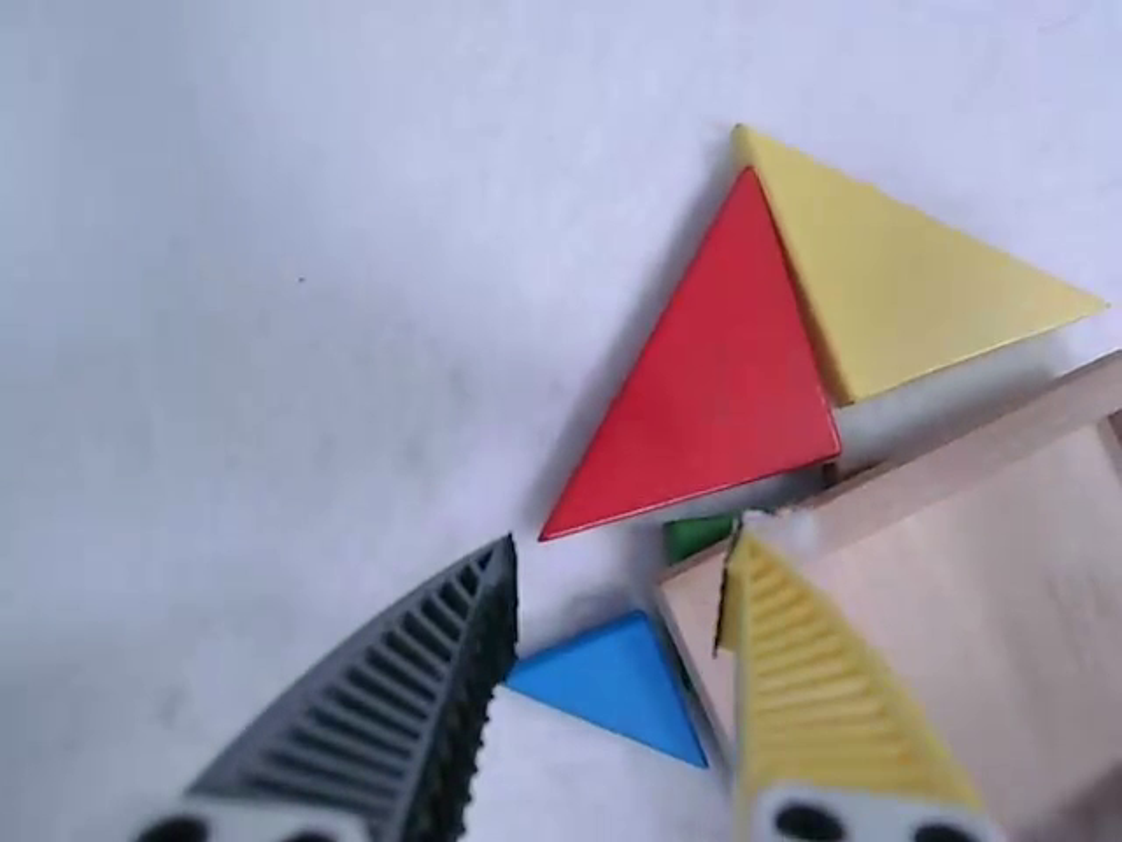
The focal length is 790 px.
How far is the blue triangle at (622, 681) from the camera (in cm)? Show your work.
Physical size ≈ 2.3 cm
Opposite edges: (604, 728), (649, 618)
Size in the image = √((649 − 604)² + (728 − 618)²) = 119 px
Depth = focal length × physical size ÷ size in the image = 790 × 2.3 ÷ 119 = 15.3 cm
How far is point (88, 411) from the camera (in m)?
0.165
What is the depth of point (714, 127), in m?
0.187
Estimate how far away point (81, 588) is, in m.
0.160
